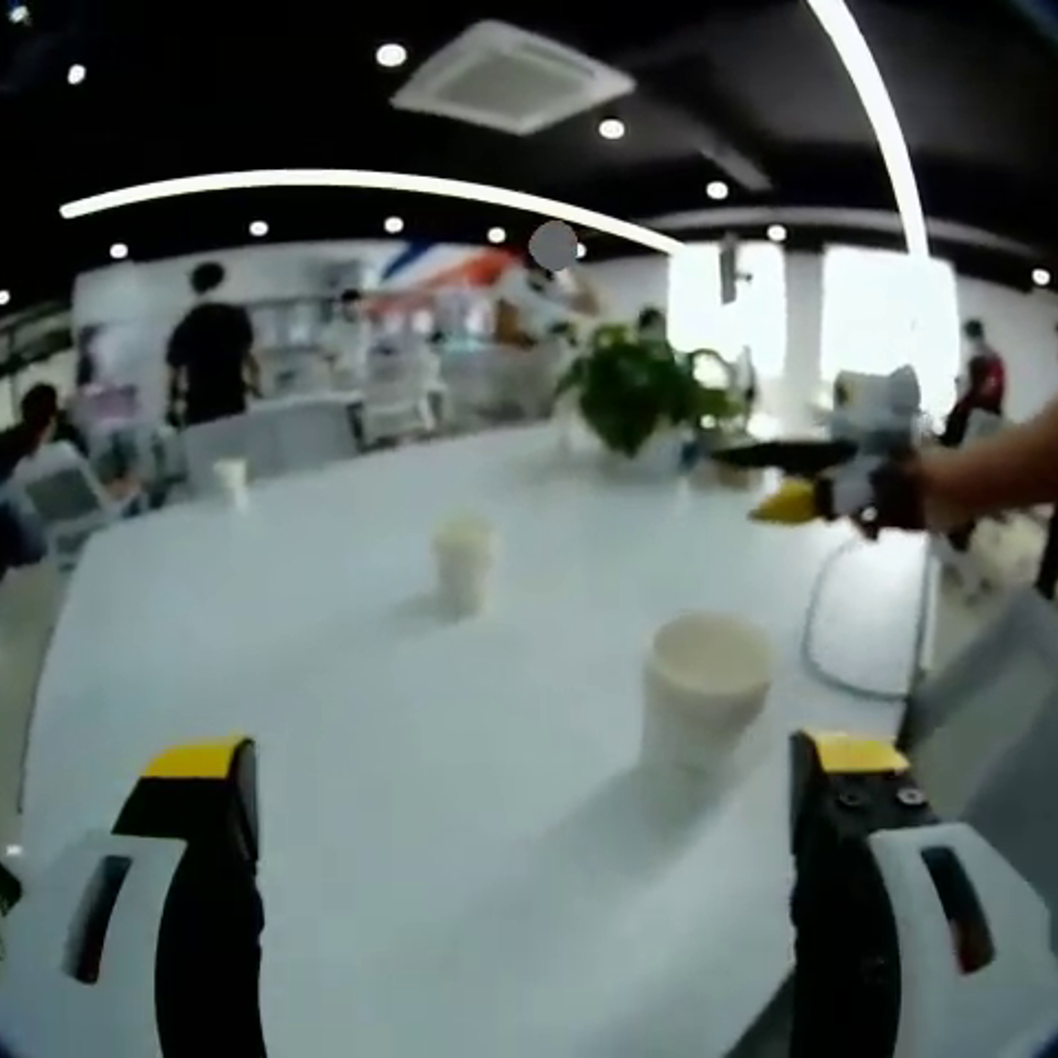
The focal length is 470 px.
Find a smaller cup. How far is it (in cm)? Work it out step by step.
Position in the image: (461, 563)
Edges: (437, 564), (492, 564)
Span in pixels = 492 - 437 = 55 px
Physical span: about 5.9 cm
Distance = focal length * physical span / span in pixels = 470 * 5.9 / 55 = 50.4 cm
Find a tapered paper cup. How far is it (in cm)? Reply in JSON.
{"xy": [706, 688], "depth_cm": 22.7}
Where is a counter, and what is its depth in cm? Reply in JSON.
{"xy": [331, 728], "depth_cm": 34.3}
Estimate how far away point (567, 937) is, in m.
0.186
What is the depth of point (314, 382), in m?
5.329
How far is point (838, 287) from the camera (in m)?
4.024
